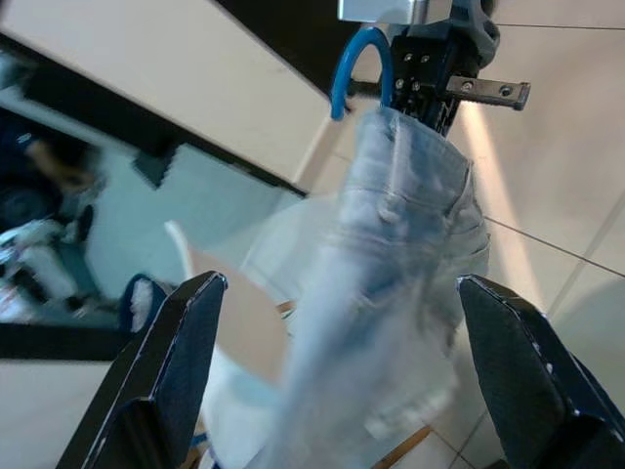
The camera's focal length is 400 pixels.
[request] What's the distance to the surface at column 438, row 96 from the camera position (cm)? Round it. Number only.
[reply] 25
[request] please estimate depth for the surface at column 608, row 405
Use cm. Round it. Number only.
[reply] 7
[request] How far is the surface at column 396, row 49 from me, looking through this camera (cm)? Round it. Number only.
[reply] 25
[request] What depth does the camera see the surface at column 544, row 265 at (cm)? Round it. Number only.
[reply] 91
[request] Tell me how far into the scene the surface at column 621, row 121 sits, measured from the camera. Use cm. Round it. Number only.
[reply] 88
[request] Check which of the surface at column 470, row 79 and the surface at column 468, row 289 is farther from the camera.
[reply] surface at column 470, row 79
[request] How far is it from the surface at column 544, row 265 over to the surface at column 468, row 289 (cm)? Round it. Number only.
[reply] 94
